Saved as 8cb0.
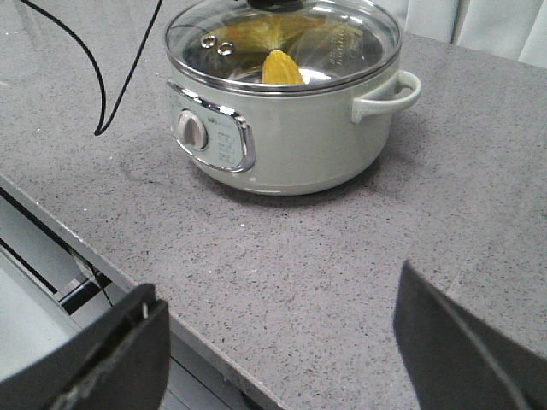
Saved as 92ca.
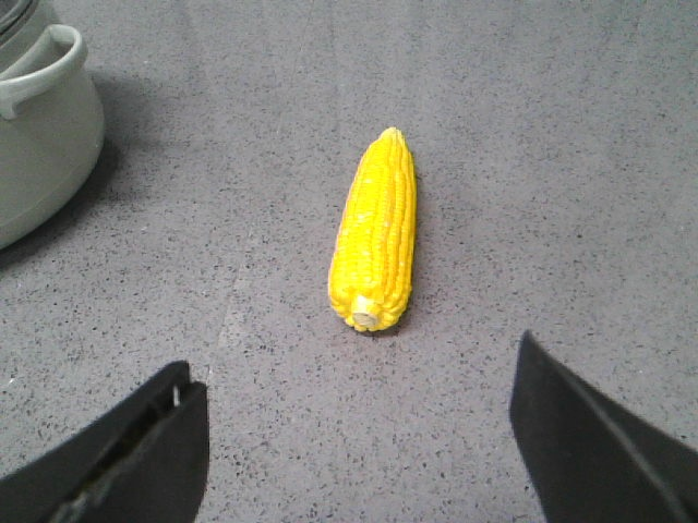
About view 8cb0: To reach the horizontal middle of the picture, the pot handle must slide left.
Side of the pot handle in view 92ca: left.
